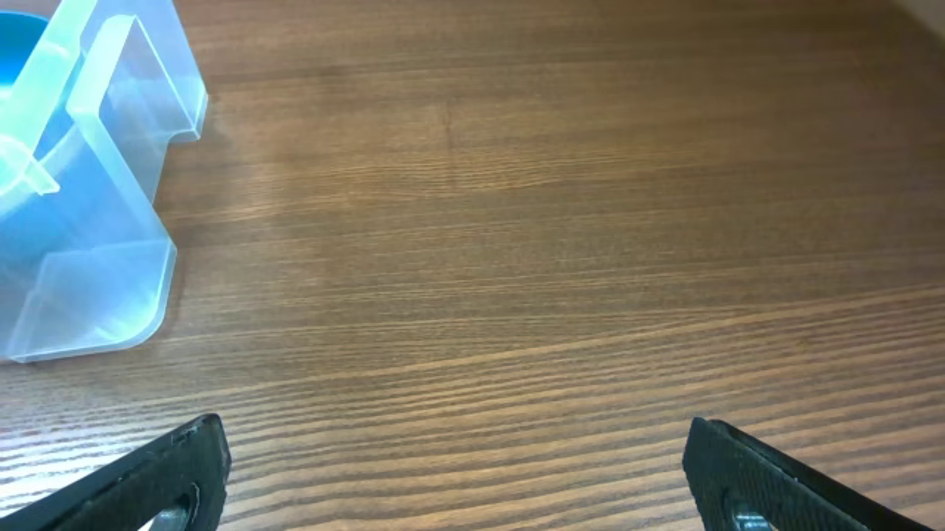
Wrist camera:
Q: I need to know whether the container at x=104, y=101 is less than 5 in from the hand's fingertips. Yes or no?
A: No.
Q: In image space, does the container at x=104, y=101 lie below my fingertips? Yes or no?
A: No.
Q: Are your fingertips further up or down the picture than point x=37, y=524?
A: Up.
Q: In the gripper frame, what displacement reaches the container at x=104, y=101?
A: 7.2 in to the left / 1.8 in up / 6.9 in forward.
